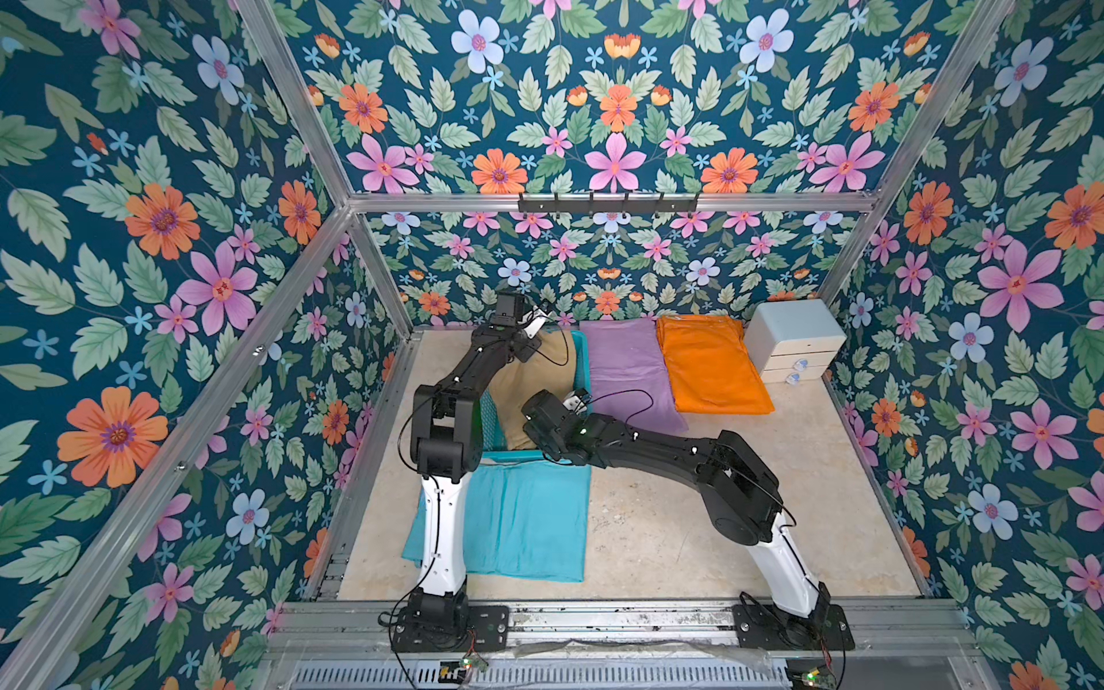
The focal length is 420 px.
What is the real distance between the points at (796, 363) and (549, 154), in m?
0.76
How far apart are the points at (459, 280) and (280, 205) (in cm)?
43.1
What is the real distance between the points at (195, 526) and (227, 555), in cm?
8.5
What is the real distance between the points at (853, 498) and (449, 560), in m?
0.84
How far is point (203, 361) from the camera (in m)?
0.63
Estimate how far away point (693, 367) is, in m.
1.10
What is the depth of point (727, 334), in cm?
117.8
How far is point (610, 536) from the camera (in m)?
0.86
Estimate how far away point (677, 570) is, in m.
0.82
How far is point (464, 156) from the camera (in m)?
0.89
